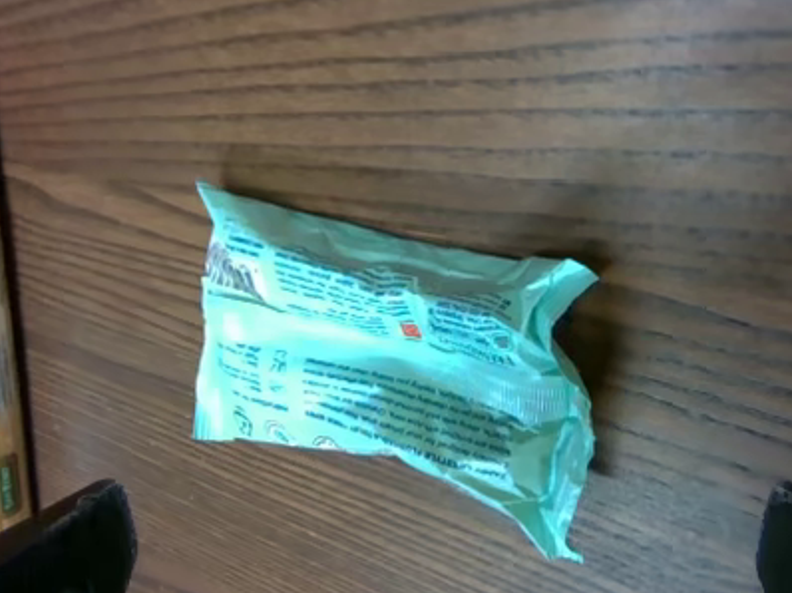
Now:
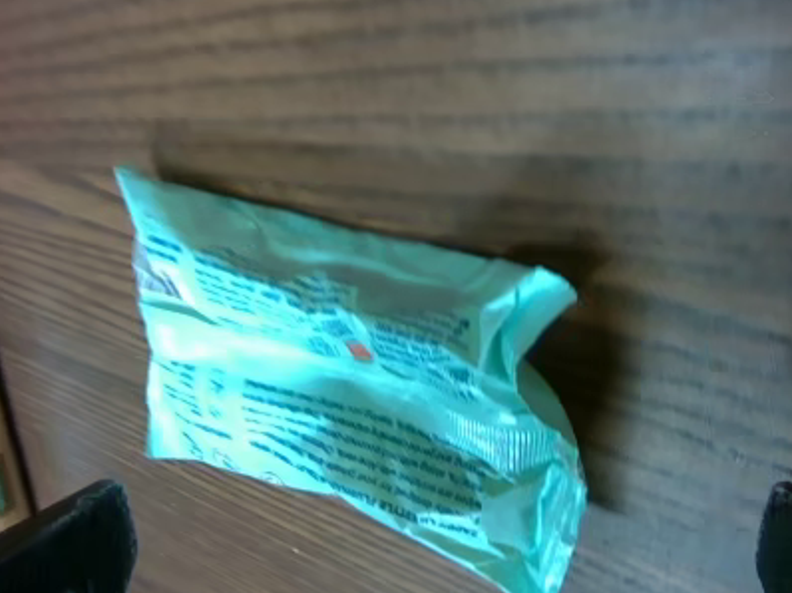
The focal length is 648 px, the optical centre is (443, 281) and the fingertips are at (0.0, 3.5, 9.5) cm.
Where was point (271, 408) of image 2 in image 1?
[330, 380]
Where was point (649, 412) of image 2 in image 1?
[639, 387]
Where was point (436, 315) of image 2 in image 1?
[484, 295]
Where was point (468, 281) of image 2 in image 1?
[503, 276]
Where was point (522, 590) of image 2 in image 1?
[536, 529]
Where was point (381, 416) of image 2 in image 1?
[424, 386]
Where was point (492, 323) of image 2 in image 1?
[531, 299]
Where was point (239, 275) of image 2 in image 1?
[317, 266]
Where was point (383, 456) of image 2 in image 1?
[427, 417]
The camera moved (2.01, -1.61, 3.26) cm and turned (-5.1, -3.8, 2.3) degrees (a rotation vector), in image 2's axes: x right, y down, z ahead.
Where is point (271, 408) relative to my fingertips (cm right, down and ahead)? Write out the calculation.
In image 1: (330, 380)
Lens distortion: small
Corrected for the turn = (330, 380) rotated by (5.1, 3.8, -2.3) degrees = (378, 324)
Disparity in x = 378 - 271 = 107 px
Pixels from centre = 378 - 443 = -65 px
Depth = (focal length × move right - pixels from centre × move ahead) / disparity = (648 × 2.01 - (-65) × 3.26) / 107 = (1302.48 - (-211.9)) / 107 = 1514.38 / 107 = 14.2 cm
Right of the camera = (x - centre x) × depth / focal length = (271 - 443) × 14.2 / 648 = -3.8 cm
Down from the camera = (y - centre y) × depth / focal length = (408 - 281) × 14.2 / 648 = 2.8 cm
From the fingertips = (right, down, depth) - fingertips = (-3.8, 2.8, 14.2) - (0.0, 3.5, 9.5) = (-3.8, -0.7, 4.7) cm
Between the fingers? no
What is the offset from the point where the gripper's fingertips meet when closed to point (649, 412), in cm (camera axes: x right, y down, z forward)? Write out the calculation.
In image 1: (639, 387)
Lens distortion: small
Corrected for the turn = (639, 387) rotated by (5.1, 3.8, -2.3) degrees = (688, 321)
Disparity in y = 321 - 412 = -91 px
Pixels from centre = 321 - 281 = 40 px
Depth = (focal length × move down - pixels from centre × move ahead) / disparity = (648 × (-1.61) - 40 × 3.26) / (-91) = (-1043.28 - 130.4) / (-91) = -1173.68 / (-91) = 12.9 cm
Right of the camera = (x - centre x) × depth / focal length = (649 - 443) × 12.9 / 648 = 4.1 cm
Down from the camera = (y - centre y) × depth / focal length = (412 - 281) × 12.9 / 648 = 2.6 cm
From the fingertips = (right, down, depth) - fingertips = (4.1, 2.6, 12.9) - (0.0, 3.5, 9.5) = (4.1, -0.9, 3.4) cm
Between the fingers? no
